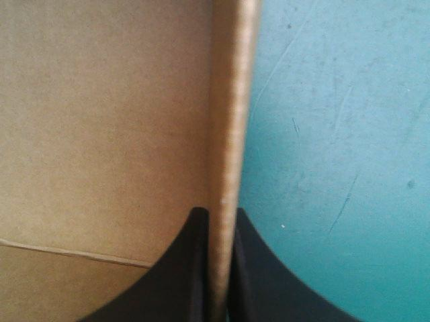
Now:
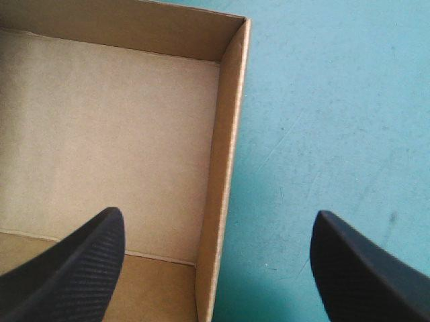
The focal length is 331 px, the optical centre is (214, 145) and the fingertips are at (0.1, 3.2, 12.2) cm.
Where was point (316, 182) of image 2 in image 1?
[346, 103]
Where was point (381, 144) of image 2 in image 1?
out of view
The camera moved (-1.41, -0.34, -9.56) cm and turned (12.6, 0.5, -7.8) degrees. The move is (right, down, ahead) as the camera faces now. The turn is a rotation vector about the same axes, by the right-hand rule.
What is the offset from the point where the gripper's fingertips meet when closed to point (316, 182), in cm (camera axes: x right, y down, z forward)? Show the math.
Same point in image 1: (346, 103)
Lens distortion: small
Without the rotation = (346, 103) rotated by (-12.6, -0.5, 7.8) degrees = (342, 194)
Shift in x = 342 − 316 = 26 px
Pixels from centre = 342 − 214 = 128 px
Depth = (focal length × move right − pixels from centre × move ahead) / shift = (331 × (-1.41) − 128 × (-9.56)) / 26 = (-466.71 − (-1223.68)) / 26 = 756.97 / 26 = 29.1 cm
Right of the camera = (x − centre x) × depth / focal length = (316 − 214) × 29.1 / 331 = 9.0 cm
Down from the camera = (y − centre y) × depth / focal length = (182 − 145) × 29.1 / 331 = 3.3 cm
Offset = (right, down, depth) − fingertips = (9.0, 3.3, 29.1) − (0.1, 3.2, 12.2) = (8.9, 0.1, 16.9) cm
Between the fingers? no
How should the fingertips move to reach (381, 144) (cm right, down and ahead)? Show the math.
Same point in image 1: out of view, so can't triangulate
Depth by eye ≈ 28.6 cm
Right of the camera = (x − centre x) × depth / focal length = (381 − 214) × 28.6 / 331 = 14.4 cm
Down from the camera = (y − centre y) × depth / focal length = (144 − 145) × 28.6 / 331 = -0.1 cm
Offset = (right, down, depth) − fingertips = (14.4, -0.1, 28.6) − (0.1, 3.2, 12.2) = (14.3, -3.3, 16.4) cm
Between the fingers? no
